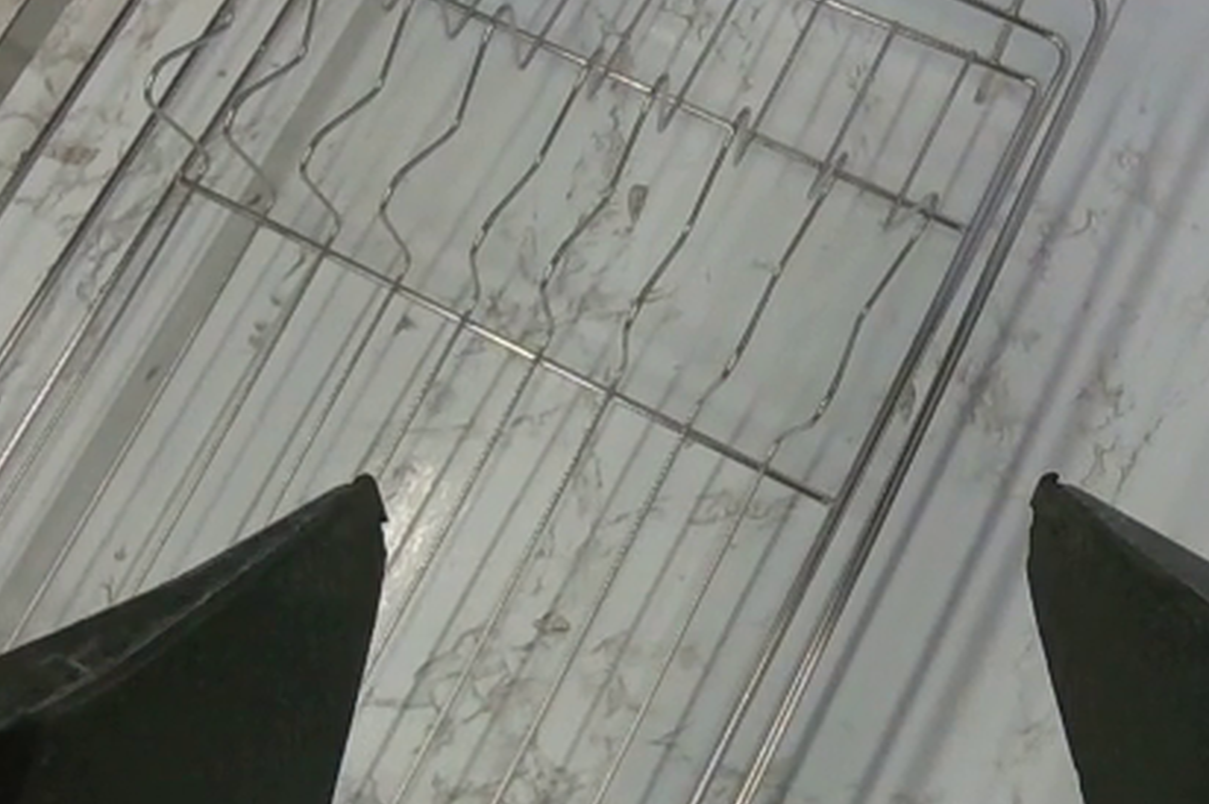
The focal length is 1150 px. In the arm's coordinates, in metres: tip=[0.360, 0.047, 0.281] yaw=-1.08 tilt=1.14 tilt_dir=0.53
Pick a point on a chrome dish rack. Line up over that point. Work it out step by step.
Chrome dish rack: pixel (576, 165)
Spot straight below the gripper: (762, 622)
Error right in the image ≈ -0.070 m
Error up in the image ≈ 0.175 m
Image right, in the arm's axes = (cos(yaw), sin(yaw)) = (cos(-1.08), sin(-1.08)) = (0.471, -0.882)
Image up, in the arm's axes = (-sin(yaw), cos(yaw)) = (0.882, 0.471)
Move = error right × image right + error up × image up = -0.070 × (0.471, -0.882) + 0.175 × (0.882, 0.471) = (0.121, 0.144) m
Target = tip + move = (0.360, 0.047) + (0.121, 0.144) = (0.481, 0.191) m
Length of the move = √(0.121² + 0.144²) = 0.188 m
Lined up to begin with (within 0.02 m)? 0.188 ≥ 0.02, so no
